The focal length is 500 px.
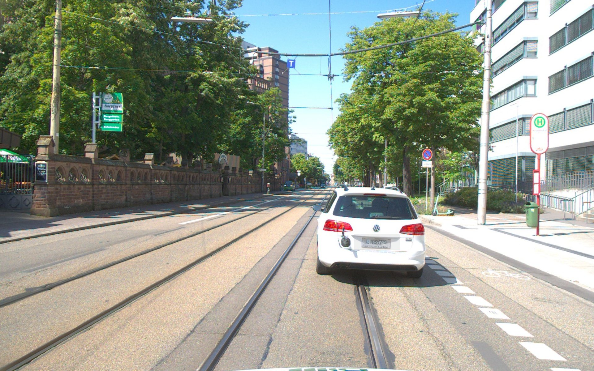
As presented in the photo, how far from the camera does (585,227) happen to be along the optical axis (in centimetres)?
1828

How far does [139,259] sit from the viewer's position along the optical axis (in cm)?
975

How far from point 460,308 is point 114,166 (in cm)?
2112

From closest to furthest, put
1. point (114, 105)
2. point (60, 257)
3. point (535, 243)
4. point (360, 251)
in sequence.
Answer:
point (360, 251) < point (60, 257) < point (535, 243) < point (114, 105)

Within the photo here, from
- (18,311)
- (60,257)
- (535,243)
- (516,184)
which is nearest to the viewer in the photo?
(18,311)

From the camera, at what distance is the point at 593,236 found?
1495 centimetres

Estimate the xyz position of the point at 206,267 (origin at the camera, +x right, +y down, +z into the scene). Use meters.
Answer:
(-1.69, 1.44, 8.82)

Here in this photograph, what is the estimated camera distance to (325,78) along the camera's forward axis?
20454 mm

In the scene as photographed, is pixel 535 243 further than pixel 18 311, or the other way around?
pixel 535 243

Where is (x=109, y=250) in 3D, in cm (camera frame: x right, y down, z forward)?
(-420, 142, 1092)

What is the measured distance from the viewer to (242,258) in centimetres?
1008

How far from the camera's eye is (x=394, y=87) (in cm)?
3150

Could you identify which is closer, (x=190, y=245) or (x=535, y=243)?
(x=190, y=245)

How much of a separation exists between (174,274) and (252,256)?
2366 mm

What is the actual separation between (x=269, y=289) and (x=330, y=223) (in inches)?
51.0

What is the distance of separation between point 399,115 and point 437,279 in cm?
2111

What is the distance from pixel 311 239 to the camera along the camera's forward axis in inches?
543

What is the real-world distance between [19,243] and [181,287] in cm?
706

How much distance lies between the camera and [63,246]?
1153cm

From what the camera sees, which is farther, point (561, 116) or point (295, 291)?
point (561, 116)

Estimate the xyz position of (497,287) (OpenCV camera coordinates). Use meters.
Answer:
(3.06, 1.57, 7.80)

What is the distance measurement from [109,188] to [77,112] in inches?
178

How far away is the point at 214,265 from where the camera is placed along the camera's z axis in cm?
912
